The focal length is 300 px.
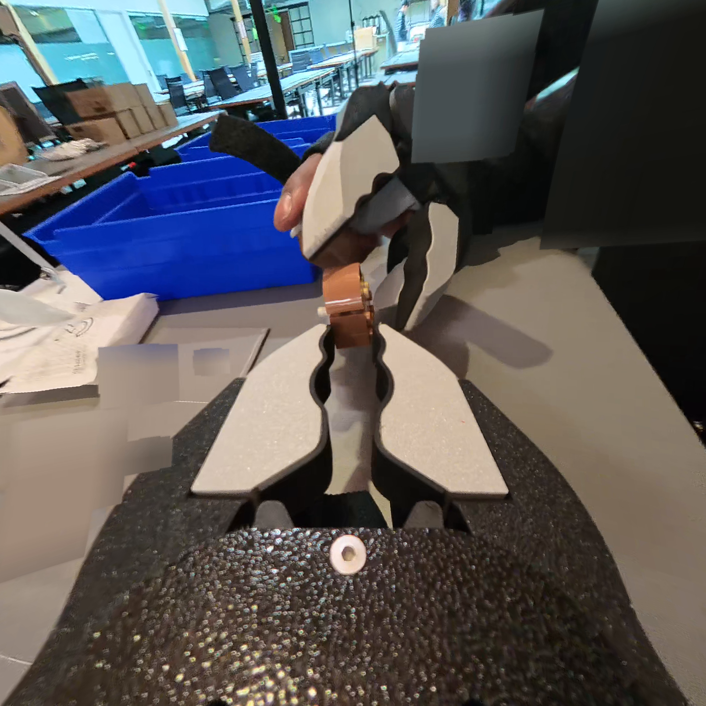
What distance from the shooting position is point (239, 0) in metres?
4.818

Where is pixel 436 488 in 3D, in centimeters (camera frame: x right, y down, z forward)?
(1.8, 2.9, 6.3)

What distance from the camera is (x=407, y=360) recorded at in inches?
4.04

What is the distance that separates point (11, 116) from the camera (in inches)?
76.14

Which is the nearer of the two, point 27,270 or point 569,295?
point 569,295

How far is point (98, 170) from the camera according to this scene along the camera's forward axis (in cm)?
155.7

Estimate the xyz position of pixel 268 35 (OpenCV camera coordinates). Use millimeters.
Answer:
(-320, -1200, 1119)

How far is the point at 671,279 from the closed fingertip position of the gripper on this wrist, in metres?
0.253

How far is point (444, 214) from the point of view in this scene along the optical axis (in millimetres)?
174

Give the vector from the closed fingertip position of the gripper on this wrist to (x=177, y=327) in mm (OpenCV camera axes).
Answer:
(-193, -17, 184)

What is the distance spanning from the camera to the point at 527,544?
0.177 feet

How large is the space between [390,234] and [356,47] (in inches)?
240.68

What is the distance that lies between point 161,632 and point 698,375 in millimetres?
303

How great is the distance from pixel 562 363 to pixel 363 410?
161mm

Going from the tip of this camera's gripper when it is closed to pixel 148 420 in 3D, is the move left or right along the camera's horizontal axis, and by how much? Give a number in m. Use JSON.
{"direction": "left", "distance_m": 0.166}

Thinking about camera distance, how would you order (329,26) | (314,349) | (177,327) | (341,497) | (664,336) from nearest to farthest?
(314,349) < (341,497) < (664,336) < (177,327) < (329,26)

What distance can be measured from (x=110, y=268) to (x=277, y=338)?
0.700ft

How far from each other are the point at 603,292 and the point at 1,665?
47.1cm

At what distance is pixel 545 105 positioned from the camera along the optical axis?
31.4 cm

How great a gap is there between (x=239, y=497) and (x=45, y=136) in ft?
10.794

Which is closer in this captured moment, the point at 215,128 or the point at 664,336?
the point at 215,128

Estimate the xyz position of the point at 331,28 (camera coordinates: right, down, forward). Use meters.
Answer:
(-0.344, -5.279, 4.819)

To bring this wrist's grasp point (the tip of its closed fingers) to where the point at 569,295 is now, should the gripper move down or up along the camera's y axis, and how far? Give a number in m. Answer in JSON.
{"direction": "up", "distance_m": 0.045}

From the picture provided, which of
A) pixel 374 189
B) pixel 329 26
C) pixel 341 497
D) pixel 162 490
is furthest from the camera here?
pixel 329 26

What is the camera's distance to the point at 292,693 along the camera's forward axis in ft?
0.119

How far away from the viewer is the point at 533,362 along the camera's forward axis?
0.781 ft
